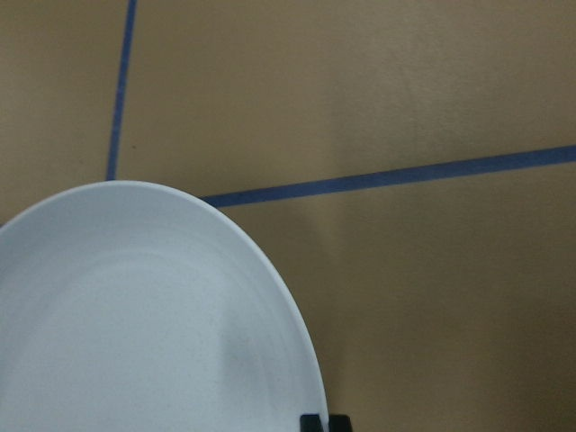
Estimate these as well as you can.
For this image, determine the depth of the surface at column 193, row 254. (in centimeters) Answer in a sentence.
The surface at column 193, row 254 has a depth from the camera of 21.8 centimetres.
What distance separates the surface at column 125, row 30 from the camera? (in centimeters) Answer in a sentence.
The surface at column 125, row 30 is at a depth of 39.2 centimetres.
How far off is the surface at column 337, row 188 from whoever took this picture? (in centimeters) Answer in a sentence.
From the lens, the surface at column 337, row 188 is about 28.0 centimetres away.
